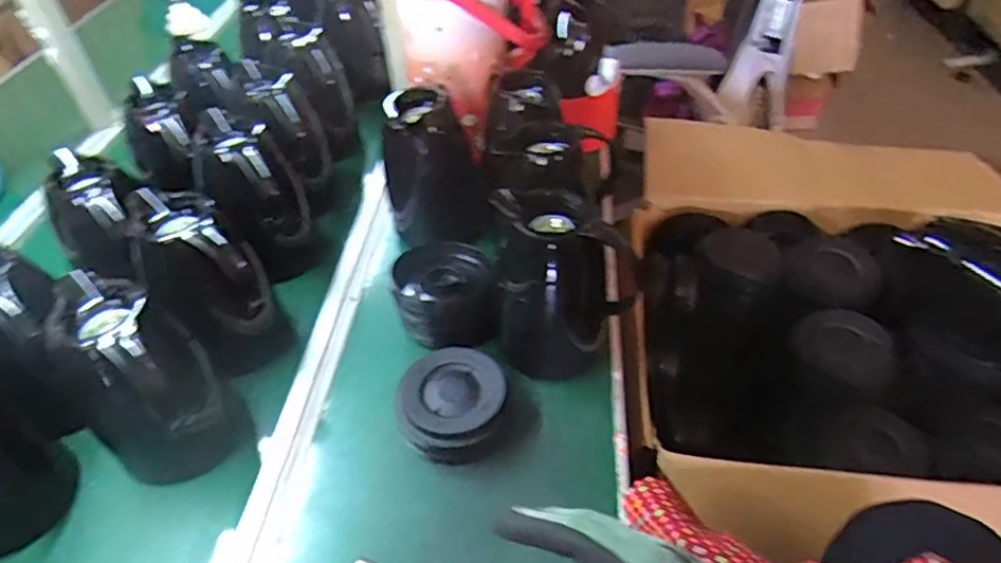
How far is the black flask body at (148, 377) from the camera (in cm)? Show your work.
Endpoints: (61, 277), (210, 470)
Physical size ≈ 23.7 cm
Size in pixels = √((210 − 61)² + (470 − 277)²) = 244 px
Focal length ≈ 620 px
Distance = focal length × physical size / size in pixels = 620 × 23.7 / 244 = 60.2 cm
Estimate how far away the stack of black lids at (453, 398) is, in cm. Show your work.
Endpoints: (453, 347), (453, 464)
Physical size ≈ 12.4 cm
Size in pixels = 464 − 347 = 117 px
Distance = focal length × physical size / size in pixels = 620 × 12.4 / 117 = 65.7 cm
